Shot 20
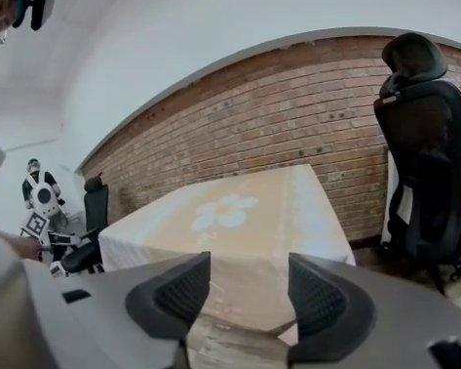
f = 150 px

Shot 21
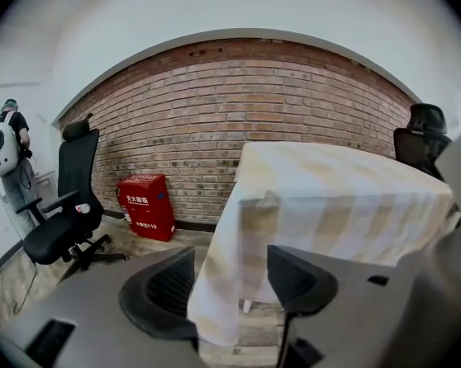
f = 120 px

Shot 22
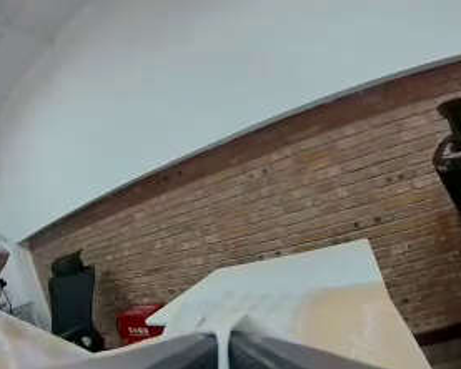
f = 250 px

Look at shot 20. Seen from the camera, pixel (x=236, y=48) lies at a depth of 636 millimetres.
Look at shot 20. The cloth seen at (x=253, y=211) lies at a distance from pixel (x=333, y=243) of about 192 millimetres.
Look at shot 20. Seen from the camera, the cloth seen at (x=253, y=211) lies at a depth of 340 millimetres.
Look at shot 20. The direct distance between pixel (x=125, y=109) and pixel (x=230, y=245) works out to 1439 millimetres.
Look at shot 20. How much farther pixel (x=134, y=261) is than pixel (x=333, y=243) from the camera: 227 millimetres.
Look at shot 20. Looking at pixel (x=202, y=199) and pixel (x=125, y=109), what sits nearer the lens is pixel (x=202, y=199).
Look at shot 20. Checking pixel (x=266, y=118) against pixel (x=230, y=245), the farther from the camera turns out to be pixel (x=266, y=118).
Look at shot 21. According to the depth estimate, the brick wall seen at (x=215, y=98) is 695 millimetres from the camera.
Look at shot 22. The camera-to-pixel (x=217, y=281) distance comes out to 1084 millimetres.
